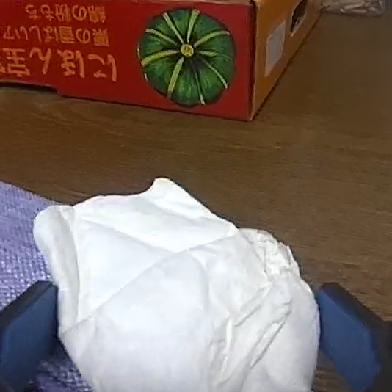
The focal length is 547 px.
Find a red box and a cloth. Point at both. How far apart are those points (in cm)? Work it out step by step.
Red box: at (70, 54), depth ≈ 33.1 cm
Cloth: at (187, 318), depth ≈ 11.8 cm
Offset across the image ≈ 12.6 cm
Depth offset = 33.1 - 11.8 = 21.3 cm
Total distance = sqrt(offset across the image^2 + depth offset^2) = sqrt(12.6^2 + 21.3^2) = 24.7 cm
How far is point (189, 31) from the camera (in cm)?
29.1
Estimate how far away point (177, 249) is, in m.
0.143
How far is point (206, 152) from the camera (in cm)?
28.5
